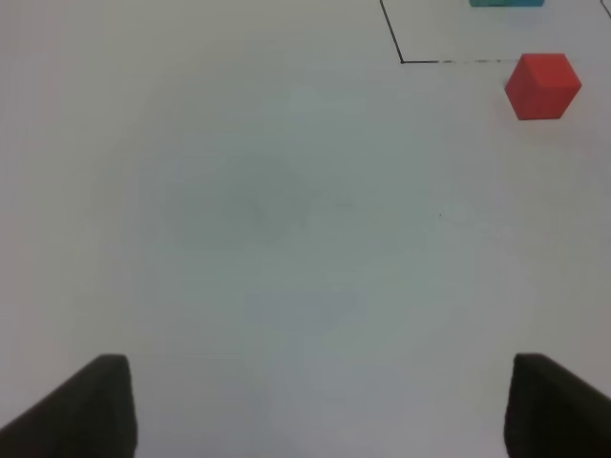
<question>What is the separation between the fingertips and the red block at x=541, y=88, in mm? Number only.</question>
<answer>424</answer>
